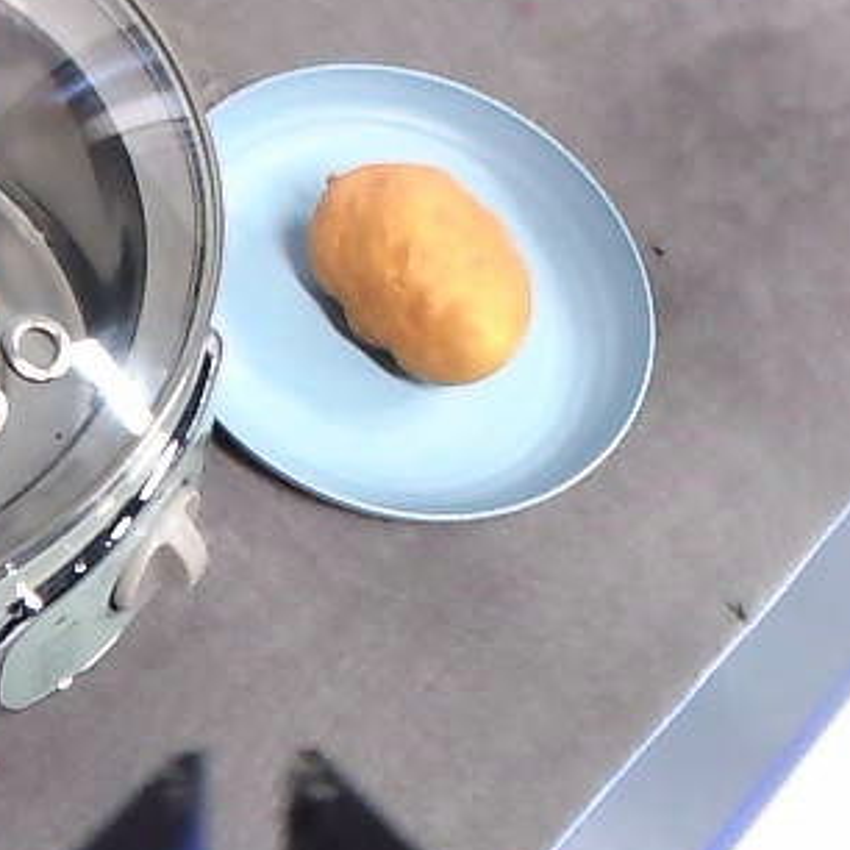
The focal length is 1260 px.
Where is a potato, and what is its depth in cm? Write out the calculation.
Location: (429, 279)
Endpoints: (327, 187), (512, 351)
Size in the image = √((512 − 327)² + (351 − 187)²) = 247 px
Actual size ≈ 9.0 cm
Distance = focal length × actual size ÷ size in the image = 1260 × 9.0 ÷ 247 = 45.9 cm
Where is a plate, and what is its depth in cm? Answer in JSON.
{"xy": [373, 440], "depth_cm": 46.5}
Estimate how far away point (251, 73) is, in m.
0.528
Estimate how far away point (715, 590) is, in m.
0.472
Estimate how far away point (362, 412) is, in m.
0.469
